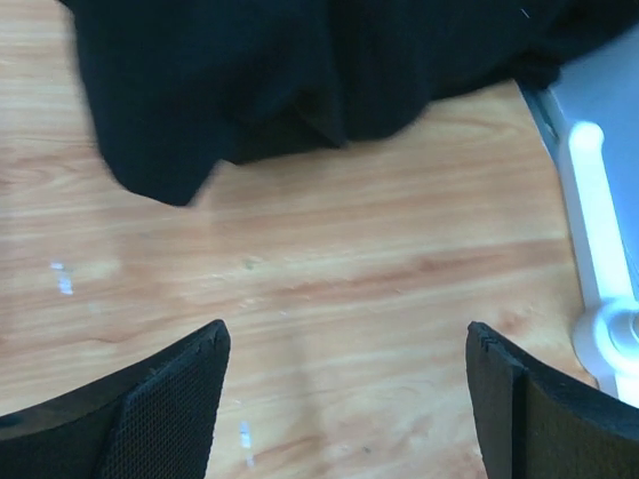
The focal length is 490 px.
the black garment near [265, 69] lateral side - left
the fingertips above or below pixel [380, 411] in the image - above
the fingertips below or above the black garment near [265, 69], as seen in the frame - below
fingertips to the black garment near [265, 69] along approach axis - 8.9cm
